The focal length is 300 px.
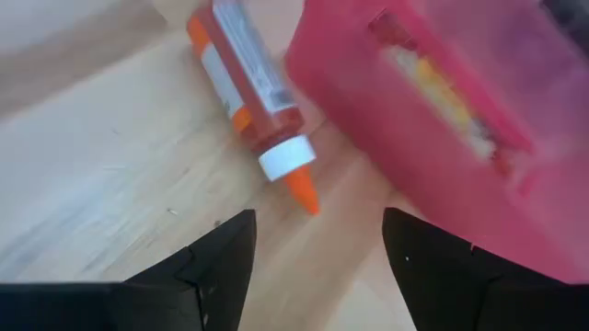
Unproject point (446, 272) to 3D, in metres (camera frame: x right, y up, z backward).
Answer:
(0.036, -0.025, -0.070)

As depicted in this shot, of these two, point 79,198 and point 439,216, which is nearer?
point 79,198

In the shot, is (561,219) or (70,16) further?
(561,219)

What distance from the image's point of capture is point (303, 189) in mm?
158

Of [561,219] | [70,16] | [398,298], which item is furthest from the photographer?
[561,219]

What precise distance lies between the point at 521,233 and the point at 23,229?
0.776 ft

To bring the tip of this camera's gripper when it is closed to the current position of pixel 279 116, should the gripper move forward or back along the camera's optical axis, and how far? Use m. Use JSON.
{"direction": "forward", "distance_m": 0.037}

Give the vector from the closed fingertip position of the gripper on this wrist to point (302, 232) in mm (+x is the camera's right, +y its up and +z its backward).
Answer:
(-7, -18, -62)

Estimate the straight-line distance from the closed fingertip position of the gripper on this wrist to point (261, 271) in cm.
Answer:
6.4

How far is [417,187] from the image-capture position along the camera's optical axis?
0.190 metres

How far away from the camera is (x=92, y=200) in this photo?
13.3cm

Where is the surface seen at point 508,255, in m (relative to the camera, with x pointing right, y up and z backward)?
(0.129, -0.053, -0.179)

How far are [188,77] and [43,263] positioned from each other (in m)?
0.111

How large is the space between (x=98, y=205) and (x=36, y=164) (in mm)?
30

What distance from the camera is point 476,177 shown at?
0.500ft

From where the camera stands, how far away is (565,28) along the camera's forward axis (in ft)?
1.380

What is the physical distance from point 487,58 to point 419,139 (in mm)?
180

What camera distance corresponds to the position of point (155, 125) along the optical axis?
0.505ft

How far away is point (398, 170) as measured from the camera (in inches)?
7.54

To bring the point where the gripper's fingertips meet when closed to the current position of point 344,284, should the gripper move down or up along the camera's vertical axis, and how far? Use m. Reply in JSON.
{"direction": "down", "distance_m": 0.048}

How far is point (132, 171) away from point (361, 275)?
13.8 centimetres

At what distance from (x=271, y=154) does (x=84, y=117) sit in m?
0.091

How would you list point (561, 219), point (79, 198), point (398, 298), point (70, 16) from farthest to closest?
point (561, 219) → point (398, 298) → point (70, 16) → point (79, 198)

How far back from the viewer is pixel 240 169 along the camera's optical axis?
16.6 centimetres

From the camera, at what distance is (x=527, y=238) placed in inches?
6.25

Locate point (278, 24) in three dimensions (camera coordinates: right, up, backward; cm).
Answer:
(-1.3, 10.1, -20.9)

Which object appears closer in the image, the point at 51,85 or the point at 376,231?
the point at 51,85
